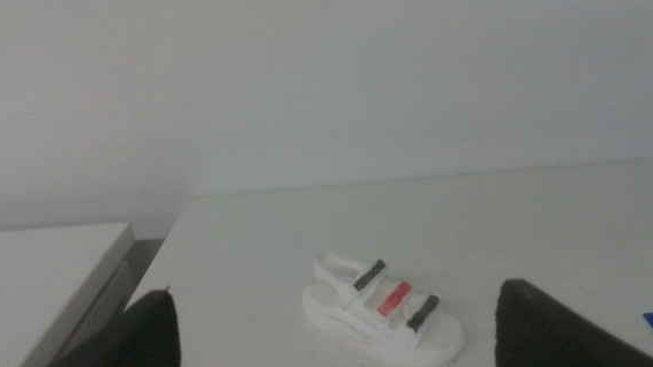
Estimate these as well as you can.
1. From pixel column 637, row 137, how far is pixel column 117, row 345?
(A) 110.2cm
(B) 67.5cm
B
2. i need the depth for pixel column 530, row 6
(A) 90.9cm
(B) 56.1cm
B
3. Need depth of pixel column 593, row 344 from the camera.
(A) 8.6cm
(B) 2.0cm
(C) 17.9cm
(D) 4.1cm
A
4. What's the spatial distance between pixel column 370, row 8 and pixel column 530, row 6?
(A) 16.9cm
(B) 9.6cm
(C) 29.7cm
A
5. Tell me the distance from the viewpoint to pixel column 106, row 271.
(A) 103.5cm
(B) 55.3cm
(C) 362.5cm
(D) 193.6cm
B
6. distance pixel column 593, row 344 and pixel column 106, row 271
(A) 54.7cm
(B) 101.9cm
A
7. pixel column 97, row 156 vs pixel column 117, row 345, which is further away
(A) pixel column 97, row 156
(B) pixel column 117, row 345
A
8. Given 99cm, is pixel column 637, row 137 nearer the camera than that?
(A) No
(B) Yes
B
